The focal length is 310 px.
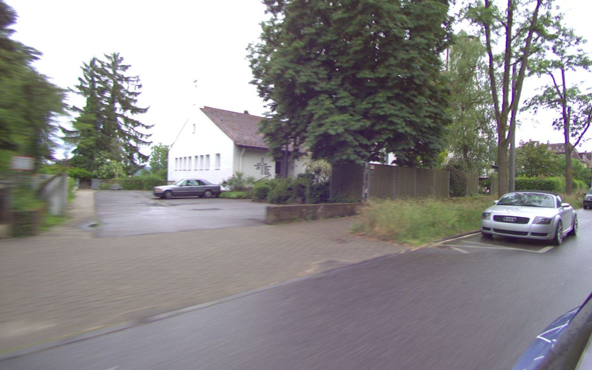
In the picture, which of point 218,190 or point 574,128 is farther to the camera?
point 574,128

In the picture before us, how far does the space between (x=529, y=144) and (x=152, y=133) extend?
63285 millimetres

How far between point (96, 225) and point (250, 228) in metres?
4.48

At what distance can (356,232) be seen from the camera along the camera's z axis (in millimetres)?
8865

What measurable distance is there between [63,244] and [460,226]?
1031cm

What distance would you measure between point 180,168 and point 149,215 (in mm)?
23208

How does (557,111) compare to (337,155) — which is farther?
(557,111)

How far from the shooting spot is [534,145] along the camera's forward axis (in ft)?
179

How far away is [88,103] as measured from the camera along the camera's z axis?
40828 millimetres

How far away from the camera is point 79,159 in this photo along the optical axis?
39784mm

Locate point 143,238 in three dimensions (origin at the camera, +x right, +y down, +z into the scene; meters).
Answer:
(-3.47, 1.16, 7.16)

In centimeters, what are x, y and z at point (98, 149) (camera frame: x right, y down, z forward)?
(-2606, -451, 4141)

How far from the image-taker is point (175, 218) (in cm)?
1069

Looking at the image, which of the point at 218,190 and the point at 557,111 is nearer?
the point at 218,190

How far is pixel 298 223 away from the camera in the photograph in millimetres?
10015

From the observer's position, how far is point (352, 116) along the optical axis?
39.3 feet

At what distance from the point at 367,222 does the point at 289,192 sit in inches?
375

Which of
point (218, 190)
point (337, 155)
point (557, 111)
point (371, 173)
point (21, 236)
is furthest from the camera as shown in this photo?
point (557, 111)

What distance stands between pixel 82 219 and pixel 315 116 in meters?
8.94

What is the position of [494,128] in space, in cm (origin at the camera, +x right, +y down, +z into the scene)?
(1533, -420, 2433)

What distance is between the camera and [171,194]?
2138 cm

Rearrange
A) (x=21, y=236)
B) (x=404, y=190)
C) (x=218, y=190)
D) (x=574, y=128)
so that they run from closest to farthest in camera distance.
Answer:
(x=21, y=236), (x=404, y=190), (x=218, y=190), (x=574, y=128)

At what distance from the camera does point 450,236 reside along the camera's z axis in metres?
8.52
